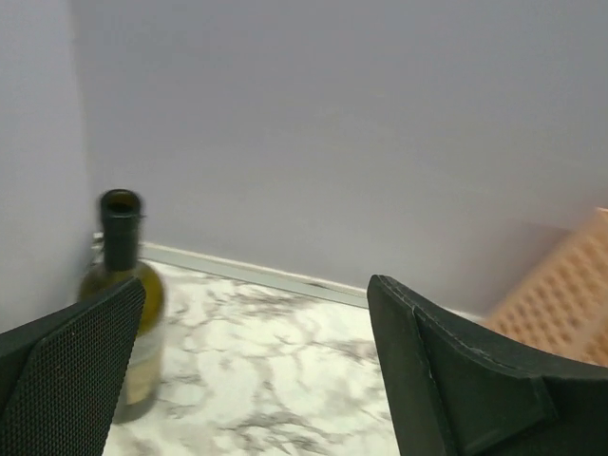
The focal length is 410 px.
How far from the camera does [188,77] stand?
1.453 feet

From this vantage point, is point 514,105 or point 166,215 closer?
point 514,105

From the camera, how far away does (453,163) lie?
50.3 cm

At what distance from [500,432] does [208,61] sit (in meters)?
0.439

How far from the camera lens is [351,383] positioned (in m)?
0.547

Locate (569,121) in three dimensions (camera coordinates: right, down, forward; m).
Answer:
(0.284, -0.115, 0.461)

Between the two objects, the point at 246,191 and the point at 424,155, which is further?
the point at 246,191

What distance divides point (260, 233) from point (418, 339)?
0.508m

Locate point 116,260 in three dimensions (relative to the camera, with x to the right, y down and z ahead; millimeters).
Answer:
(-134, 23, 284)

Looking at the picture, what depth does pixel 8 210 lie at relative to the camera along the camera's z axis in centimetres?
36.7

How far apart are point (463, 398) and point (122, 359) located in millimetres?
97

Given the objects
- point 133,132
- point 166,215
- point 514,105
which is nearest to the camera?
point 514,105

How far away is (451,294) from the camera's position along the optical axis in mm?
671

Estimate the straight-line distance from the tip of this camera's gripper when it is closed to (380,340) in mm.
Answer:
47

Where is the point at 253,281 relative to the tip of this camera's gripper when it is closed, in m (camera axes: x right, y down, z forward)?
(-0.060, 0.061, 0.476)

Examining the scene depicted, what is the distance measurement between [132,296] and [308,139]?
38.4 centimetres

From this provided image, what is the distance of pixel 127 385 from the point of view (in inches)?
14.51

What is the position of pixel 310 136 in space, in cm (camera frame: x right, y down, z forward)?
(0.6, -10.8, 48.7)

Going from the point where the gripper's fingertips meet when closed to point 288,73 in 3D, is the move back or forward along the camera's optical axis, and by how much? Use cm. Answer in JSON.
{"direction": "forward", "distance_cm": 28.8}

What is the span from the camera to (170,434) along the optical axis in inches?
17.20

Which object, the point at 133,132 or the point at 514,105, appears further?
the point at 133,132

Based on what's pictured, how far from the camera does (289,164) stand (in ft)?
1.692

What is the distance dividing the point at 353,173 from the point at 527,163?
20.1 cm

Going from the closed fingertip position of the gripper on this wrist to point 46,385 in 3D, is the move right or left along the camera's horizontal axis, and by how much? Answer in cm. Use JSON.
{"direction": "left", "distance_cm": 3.5}

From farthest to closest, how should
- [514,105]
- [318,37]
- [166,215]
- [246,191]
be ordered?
[166,215] → [246,191] → [514,105] → [318,37]

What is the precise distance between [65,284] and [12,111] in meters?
0.270

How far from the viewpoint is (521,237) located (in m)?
0.581
